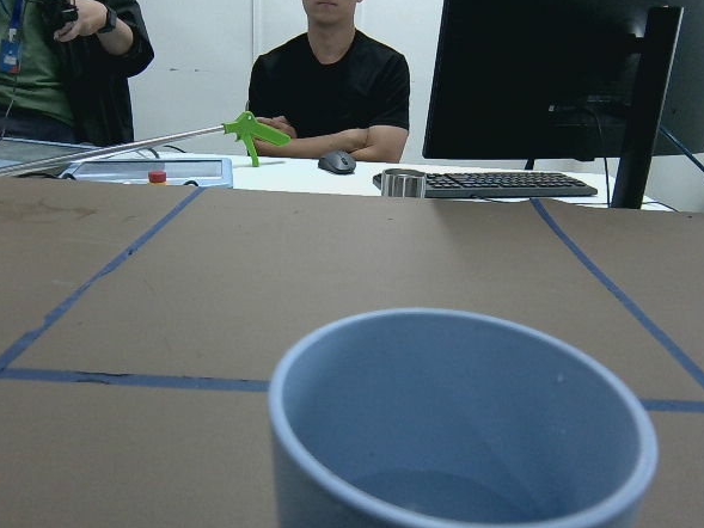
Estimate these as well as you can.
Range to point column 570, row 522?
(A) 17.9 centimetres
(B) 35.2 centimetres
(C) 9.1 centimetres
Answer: C
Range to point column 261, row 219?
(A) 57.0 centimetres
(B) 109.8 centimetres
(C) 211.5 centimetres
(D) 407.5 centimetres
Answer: A
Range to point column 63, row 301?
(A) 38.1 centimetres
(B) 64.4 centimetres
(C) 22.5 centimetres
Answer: A
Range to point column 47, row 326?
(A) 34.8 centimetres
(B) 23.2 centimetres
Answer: A
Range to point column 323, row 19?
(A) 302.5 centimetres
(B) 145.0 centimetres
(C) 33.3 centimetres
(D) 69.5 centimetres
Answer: B
